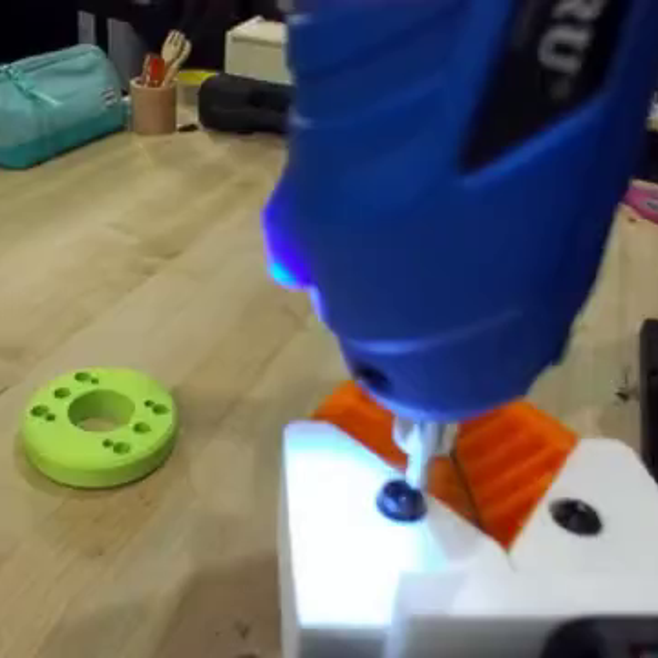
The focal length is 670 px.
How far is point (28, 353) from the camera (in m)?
0.456
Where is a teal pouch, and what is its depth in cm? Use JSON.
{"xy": [37, 106], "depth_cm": 72.0}
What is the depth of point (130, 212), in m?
0.654
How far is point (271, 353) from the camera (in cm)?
47.9
